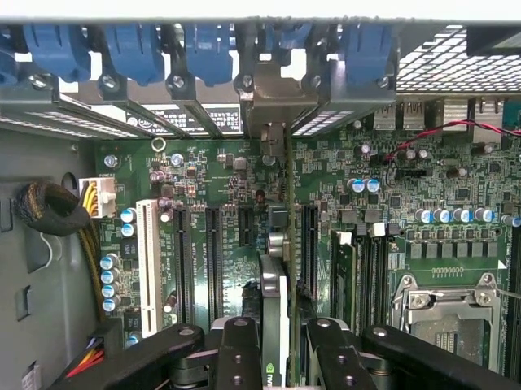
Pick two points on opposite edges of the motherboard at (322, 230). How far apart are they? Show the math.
Actual span ≈ 26.5 cm
Endpoints: (118, 210), (511, 249)
Span in the image = √((511 - 118)² + (249 - 210)²) = 395 px
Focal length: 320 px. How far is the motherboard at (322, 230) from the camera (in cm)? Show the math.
Distance from the camera = focal length × actual span / span in the image = 320 × 26.5 / 395 = 21.5 cm
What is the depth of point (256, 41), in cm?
9.3
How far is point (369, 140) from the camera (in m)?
0.21
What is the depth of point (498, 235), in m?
0.22
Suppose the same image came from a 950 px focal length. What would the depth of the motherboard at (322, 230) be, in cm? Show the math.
Distance from the camera = focal length × actual span / span in the image = 950 × 26.5 / 395 = 63.7 cm
